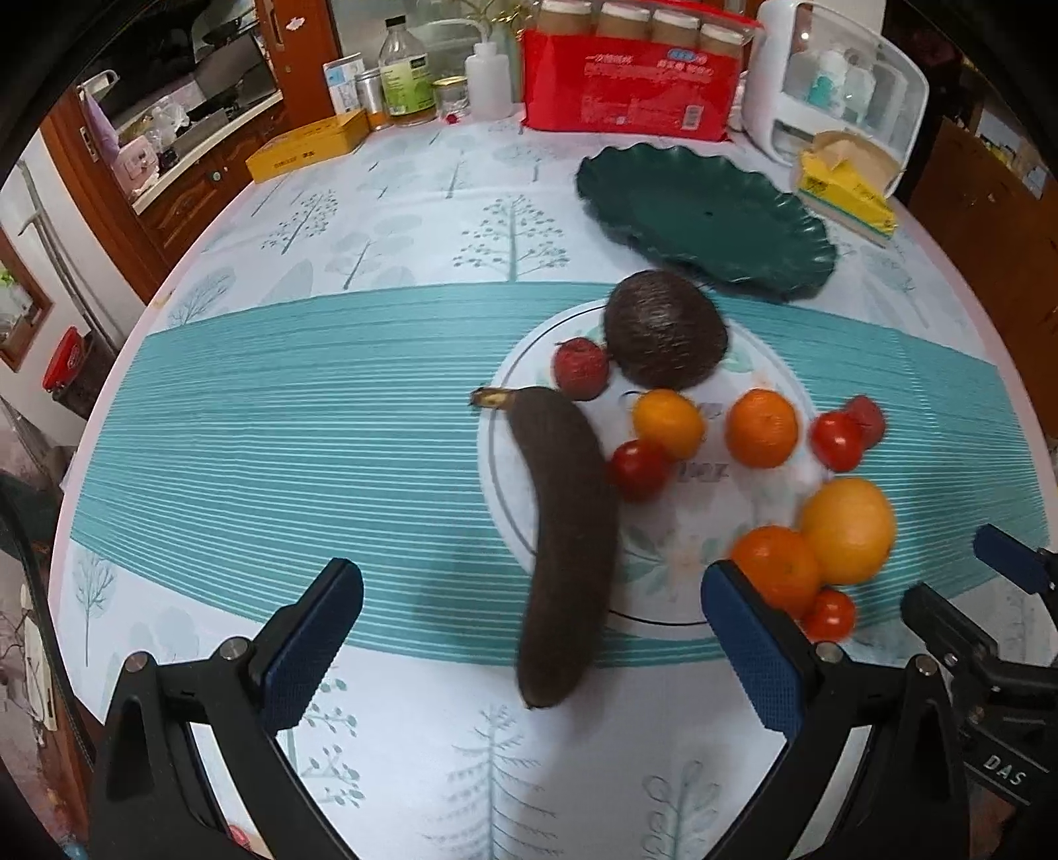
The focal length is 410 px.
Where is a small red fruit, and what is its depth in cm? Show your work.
Position in the image: (580, 367)
Edges: (551, 369), (610, 369)
Apparent span = 610 − 551 = 59 px
Physical span ≈ 3.0 cm
Depth = focal length × physical span ÷ apparent span = 410 × 3.0 ÷ 59 = 20.8 cm
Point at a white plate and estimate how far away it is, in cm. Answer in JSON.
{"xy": [668, 615], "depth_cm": 16.3}
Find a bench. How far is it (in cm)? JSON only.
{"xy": [396, 219], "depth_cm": 31.2}
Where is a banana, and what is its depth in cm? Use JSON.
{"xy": [568, 530], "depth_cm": 15.3}
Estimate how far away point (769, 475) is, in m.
0.190
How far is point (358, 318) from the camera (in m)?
0.253
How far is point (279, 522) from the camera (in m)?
0.189
